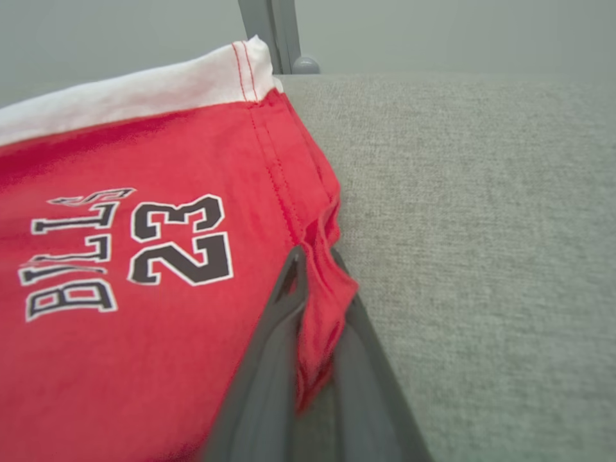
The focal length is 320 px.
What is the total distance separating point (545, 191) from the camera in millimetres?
113

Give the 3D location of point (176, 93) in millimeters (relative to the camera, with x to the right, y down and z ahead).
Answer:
(-60, -62, 141)

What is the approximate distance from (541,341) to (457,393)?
2.8cm

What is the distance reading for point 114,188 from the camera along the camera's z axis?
119mm

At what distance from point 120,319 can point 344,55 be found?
1.511 feet

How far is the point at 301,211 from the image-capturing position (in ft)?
0.35

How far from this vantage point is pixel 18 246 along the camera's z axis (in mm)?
102

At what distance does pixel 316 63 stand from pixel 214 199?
0.42m

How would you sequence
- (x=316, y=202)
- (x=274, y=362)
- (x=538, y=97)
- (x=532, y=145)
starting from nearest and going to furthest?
(x=274, y=362) < (x=316, y=202) < (x=532, y=145) < (x=538, y=97)

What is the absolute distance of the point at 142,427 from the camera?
0.07 metres

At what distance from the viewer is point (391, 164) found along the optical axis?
12.6 cm

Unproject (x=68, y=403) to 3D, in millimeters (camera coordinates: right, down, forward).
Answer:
(-58, 42, 73)

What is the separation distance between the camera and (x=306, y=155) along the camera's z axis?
0.12 m

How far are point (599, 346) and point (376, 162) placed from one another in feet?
0.29

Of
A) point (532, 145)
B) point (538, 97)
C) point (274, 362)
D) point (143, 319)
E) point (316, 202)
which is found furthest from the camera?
point (538, 97)

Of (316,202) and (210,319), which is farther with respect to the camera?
(316,202)

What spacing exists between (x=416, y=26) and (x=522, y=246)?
1.331 feet

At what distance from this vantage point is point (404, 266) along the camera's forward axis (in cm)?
9.8

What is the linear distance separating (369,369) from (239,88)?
0.448ft

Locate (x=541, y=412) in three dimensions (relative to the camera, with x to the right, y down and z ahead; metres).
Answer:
(0.055, 0.043, 0.074)

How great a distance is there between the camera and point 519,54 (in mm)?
404

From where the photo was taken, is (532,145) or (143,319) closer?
(143,319)
